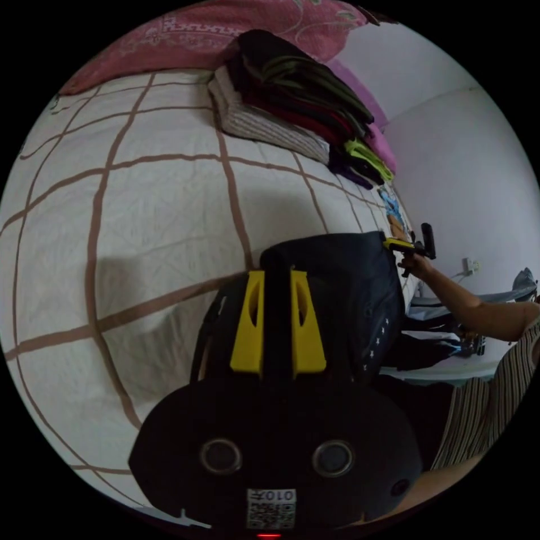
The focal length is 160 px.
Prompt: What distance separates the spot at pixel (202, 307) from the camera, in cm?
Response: approx. 15.0 cm

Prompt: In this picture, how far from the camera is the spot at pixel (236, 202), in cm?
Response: approx. 20.3 cm

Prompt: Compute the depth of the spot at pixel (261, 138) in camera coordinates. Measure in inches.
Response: approx. 10.2 in

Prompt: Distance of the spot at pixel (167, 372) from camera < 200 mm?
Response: yes

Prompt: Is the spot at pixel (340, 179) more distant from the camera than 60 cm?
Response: no

